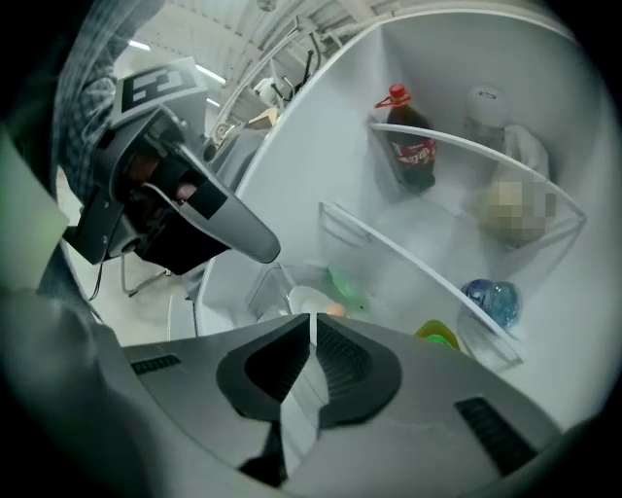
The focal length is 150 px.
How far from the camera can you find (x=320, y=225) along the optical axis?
33.7 centimetres

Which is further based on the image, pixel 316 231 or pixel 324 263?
pixel 324 263

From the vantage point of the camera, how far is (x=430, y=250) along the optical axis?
1.196 ft

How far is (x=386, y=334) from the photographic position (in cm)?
7.0

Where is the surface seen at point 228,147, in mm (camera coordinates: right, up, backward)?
(-384, 460, -555)

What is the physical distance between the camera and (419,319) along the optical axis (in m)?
0.339

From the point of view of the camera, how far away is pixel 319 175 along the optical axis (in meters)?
0.262

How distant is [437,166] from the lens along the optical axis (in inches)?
14.32

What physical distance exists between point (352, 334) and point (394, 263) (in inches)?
16.80

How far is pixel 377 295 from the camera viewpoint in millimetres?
438

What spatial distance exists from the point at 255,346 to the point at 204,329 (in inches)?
10.71

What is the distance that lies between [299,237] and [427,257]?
1.215 feet

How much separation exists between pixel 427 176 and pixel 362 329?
1.458 feet

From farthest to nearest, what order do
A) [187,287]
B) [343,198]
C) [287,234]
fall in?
[187,287] → [343,198] → [287,234]

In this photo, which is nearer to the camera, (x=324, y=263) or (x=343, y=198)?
(x=343, y=198)

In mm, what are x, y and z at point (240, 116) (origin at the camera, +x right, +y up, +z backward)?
(-608, 1115, -941)

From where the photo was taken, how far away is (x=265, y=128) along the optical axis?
534mm
